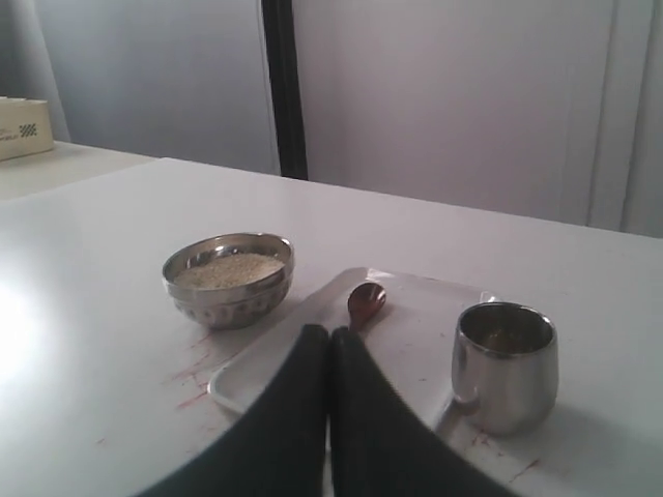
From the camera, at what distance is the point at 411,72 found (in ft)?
3.968

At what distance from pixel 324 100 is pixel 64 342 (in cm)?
99.6

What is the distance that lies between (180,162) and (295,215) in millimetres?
585

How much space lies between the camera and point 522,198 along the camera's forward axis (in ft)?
3.766

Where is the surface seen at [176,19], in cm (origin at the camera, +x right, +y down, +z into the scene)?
(-47.7, -63.7, 159.7)

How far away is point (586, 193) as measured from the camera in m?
1.057

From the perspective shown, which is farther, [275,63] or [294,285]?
[275,63]

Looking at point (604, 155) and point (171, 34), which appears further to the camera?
point (171, 34)

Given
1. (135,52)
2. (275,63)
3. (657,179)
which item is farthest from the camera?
(135,52)

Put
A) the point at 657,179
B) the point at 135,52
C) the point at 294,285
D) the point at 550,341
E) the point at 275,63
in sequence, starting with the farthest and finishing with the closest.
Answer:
the point at 135,52
the point at 275,63
the point at 657,179
the point at 294,285
the point at 550,341

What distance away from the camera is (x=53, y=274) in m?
0.733

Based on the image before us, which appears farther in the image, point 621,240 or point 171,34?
point 171,34

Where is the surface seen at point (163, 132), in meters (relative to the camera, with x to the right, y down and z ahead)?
(-0.606, -0.335, 1.861)

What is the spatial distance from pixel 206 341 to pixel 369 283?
0.613 ft

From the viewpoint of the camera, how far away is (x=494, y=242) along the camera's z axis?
2.257 feet

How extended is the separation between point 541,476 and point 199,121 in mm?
1563

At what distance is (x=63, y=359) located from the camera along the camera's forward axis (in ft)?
1.740

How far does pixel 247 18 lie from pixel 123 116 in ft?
2.717

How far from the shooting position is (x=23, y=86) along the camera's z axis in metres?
2.429

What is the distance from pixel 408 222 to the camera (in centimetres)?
78.5

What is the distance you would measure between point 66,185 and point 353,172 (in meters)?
0.720

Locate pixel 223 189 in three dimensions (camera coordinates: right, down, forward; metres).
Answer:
(-0.222, -0.071, 1.056)

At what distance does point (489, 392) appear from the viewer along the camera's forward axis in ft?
1.240
